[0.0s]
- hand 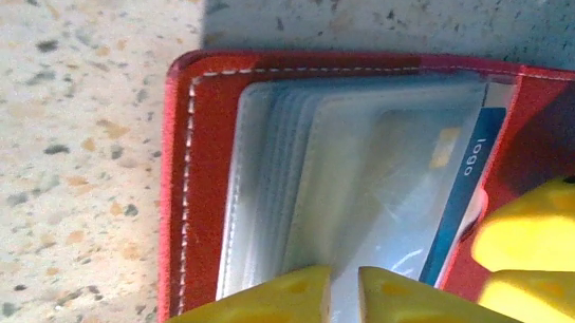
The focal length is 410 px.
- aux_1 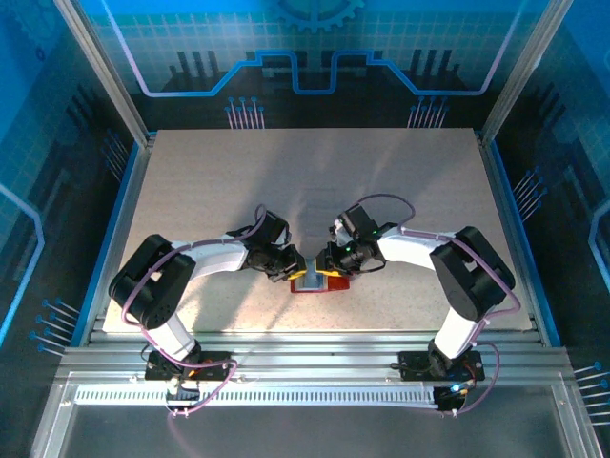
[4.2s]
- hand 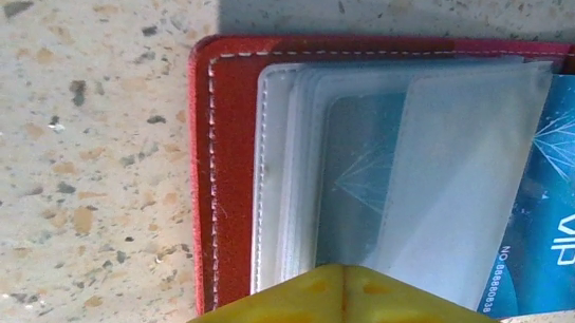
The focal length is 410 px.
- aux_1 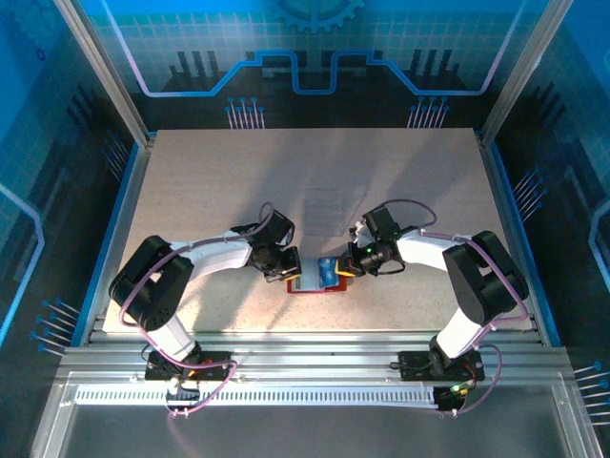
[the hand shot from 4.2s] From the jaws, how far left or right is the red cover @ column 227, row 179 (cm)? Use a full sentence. The off-center distance of the red cover @ column 227, row 179 from the gripper centerline is 2.3 centimetres left.
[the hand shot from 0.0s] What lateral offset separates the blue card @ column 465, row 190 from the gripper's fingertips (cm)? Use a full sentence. The sideways correction needed to align the end effector with the blue card @ column 465, row 190 is 3.6 centimetres right.
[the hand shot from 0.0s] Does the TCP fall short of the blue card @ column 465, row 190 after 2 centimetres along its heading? Yes
